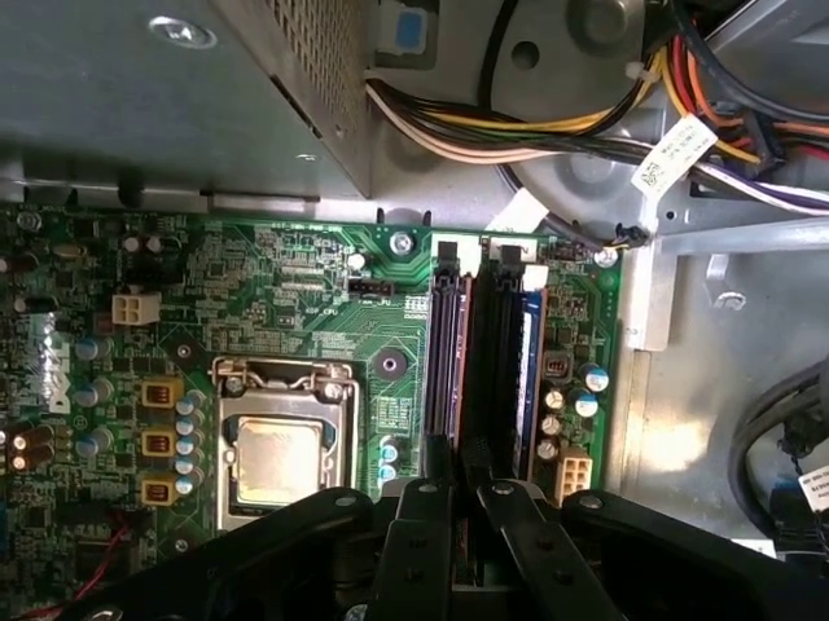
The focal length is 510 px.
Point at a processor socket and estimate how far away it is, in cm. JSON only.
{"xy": [286, 423], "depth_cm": 18.3}
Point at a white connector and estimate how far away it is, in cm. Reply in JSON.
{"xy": [136, 309], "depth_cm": 17.4}
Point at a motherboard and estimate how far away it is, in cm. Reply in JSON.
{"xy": [216, 368], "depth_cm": 18.1}
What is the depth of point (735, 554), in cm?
8.7
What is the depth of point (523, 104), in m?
0.184
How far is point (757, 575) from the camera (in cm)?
8.0
